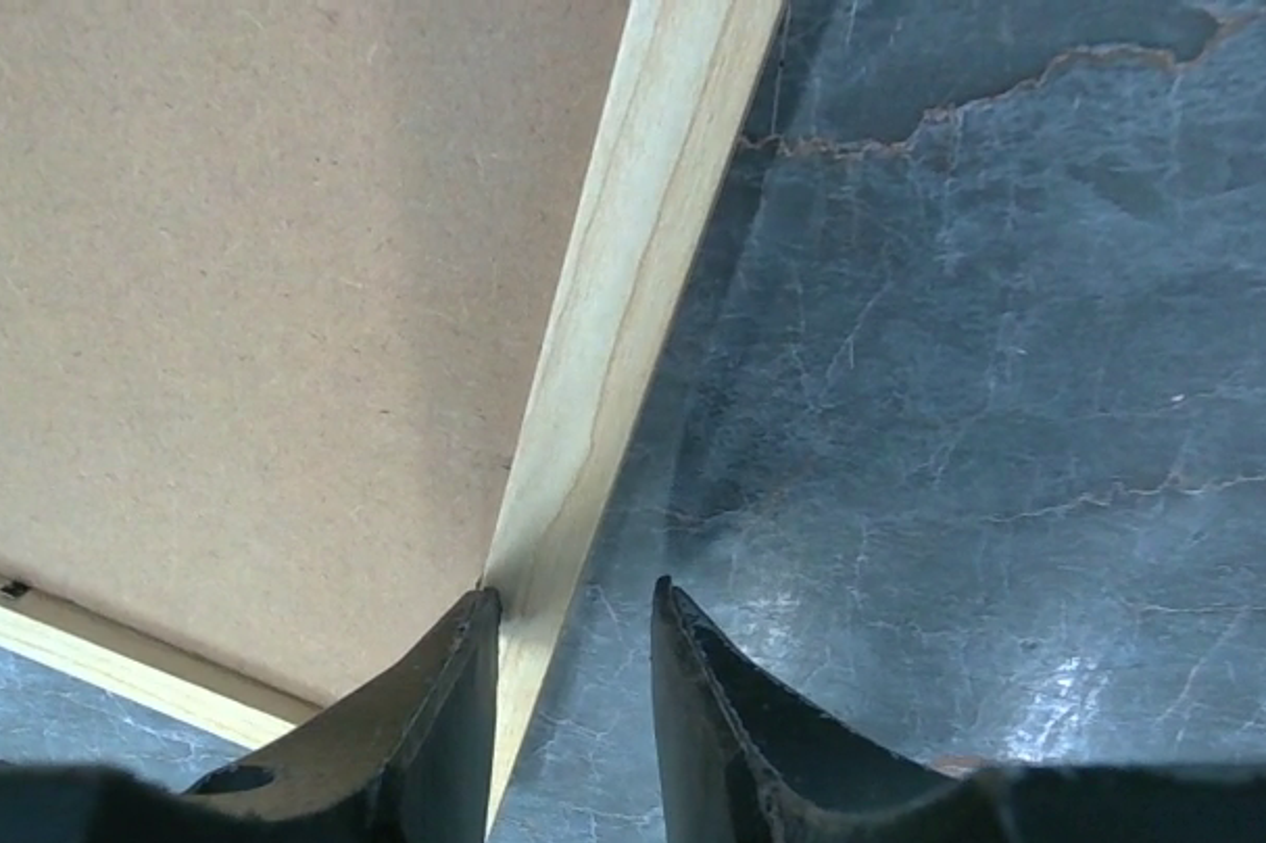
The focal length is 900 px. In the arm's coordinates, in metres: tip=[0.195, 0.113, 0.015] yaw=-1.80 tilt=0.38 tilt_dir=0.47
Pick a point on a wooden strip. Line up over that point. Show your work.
Wooden strip: at (695, 42)
Where the gripper would land: (579, 592)
Gap right in the image ≈ 0.014 m
Gap up in the image ≈ 0.084 m
Image right, in the arm's axes = (cos(yaw), sin(yaw)) = (cos(-1.80), sin(-1.80)) = (-0.227, -0.974)
Image up, in the arm's axes = (-sin(yaw), cos(yaw)) = (0.974, -0.227)
Move = gap right × image right + gap up × image up = 0.014 × (-0.227, -0.974) + 0.084 × (0.974, -0.227) = (0.079, -0.033) m
Target = tip + move = (0.195, 0.113) + (0.079, -0.033) = (0.274, 0.080) m
Length of the move = √(0.079² + (-0.033)²) = 0.086 m
Lined up before the move (within 0.02 m)? 0.086 ≥ 0.02, so no
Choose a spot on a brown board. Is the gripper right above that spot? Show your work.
Brown board: at (136, 245)
Where the gripper would land: (579, 592)
Gap right in the image ≈ -0.071 m
Gap up in the image ≈ 0.053 m
Image right, in the arm's axes = (cos(yaw), sin(yaw)) = (cos(-1.80), sin(-1.80)) = (-0.227, -0.974)
Image up, in the arm's axes = (-sin(yaw), cos(yaw)) = (0.974, -0.227)
Move = gap right × image right + gap up × image up = -0.071 × (-0.227, -0.974) + 0.053 × (0.974, -0.227) = (0.068, 0.057) m
Target = tip + move = (0.195, 0.113) + (0.068, 0.057) = (0.263, 0.170) m
Length of the move = √(0.068² + 0.057²) = 0.089 m
Lined up (within 0.02 m)? 0.089 ≥ 0.02, so no
